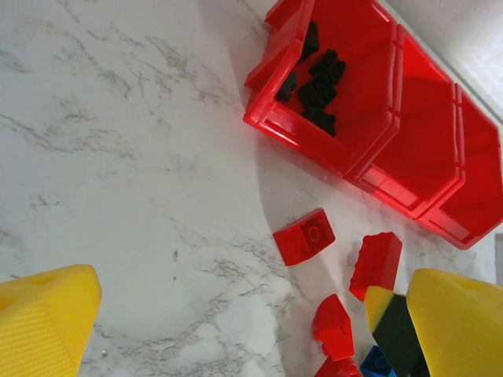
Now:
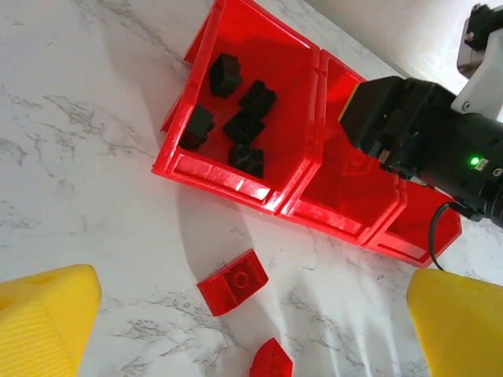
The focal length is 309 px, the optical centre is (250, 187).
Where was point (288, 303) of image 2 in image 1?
[345, 265]
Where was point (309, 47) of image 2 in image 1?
[387, 20]
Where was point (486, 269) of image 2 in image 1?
out of view
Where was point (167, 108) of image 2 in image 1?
[248, 65]
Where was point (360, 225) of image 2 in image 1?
[416, 198]
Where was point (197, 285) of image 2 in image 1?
[273, 235]
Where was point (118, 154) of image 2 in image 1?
[207, 102]
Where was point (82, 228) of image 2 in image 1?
[176, 166]
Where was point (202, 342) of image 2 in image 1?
[274, 289]
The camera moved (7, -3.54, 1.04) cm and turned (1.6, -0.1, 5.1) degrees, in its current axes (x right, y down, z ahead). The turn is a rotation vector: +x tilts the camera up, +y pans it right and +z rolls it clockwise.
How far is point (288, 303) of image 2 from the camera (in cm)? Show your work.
In image 1: (345, 265)
Lens distortion: small
Without the rotation = (345, 265) rotated by (-1.6, 0.1, -5.1) degrees = (353, 265)
Disparity in x = 353 - 288 = 65 px
Pixels from centre = 353 - 250 = 103 px
Depth = (focal length * move right - pixels from centre * move ahead) / disparity = (309 * 7 - 103 * 1.04) / 65 = (2163 - 107.12) / 65 = 2055.88 / 65 = 31.6 cm
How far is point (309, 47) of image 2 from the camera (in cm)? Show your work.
In image 1: (387, 20)
Lens distortion: small
Without the rotation = (387, 20) rotated by (-1.6, 0.1, -5.1) degrees = (371, 20)
Disparity in x = 371 - 309 = 62 px
Pixels from centre = 371 - 250 = 121 px
Depth = (focal length * move right - pixels from centre * move ahead) / disparity = (309 * 7 - 121 * 1.04) / 62 = (2163 - 125.84) / 62 = 2037.16 / 62 = 32.9 cm
